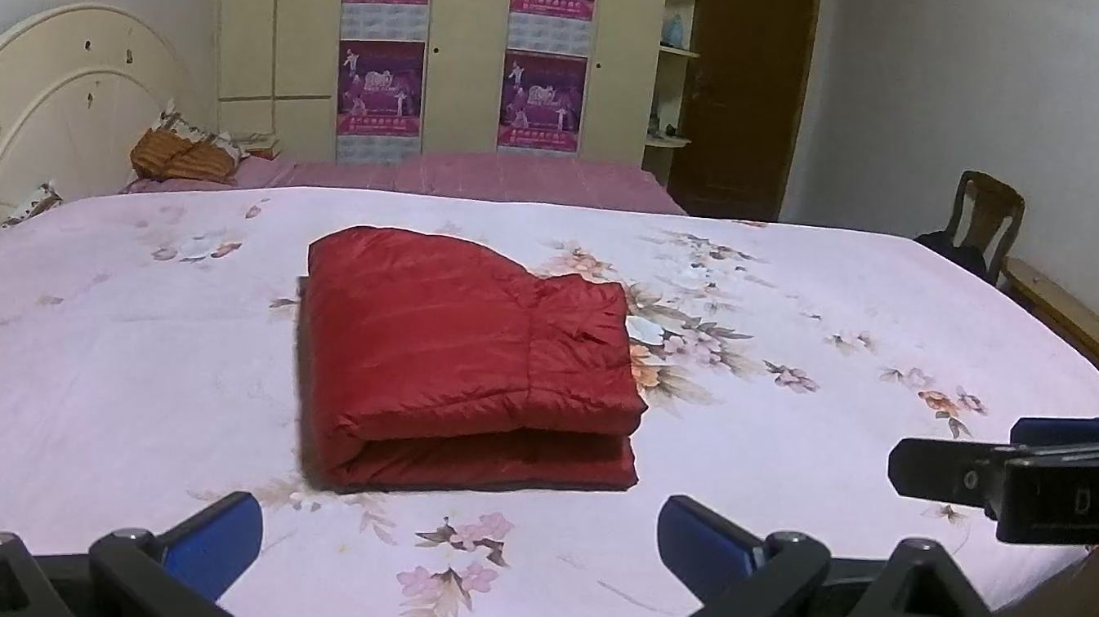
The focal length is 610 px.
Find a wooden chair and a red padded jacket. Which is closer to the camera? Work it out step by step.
Wooden chair: at (975, 224), depth ≈ 196.7 cm
Red padded jacket: at (463, 355), depth ≈ 40.5 cm
Depths: 40.5 < 196.7
Answer: red padded jacket
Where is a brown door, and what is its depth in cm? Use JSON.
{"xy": [747, 70], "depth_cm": 310.9}
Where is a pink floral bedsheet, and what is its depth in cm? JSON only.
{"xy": [68, 371], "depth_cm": 44.2}
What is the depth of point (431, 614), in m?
0.31
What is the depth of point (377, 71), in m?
2.61
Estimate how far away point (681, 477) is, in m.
0.42
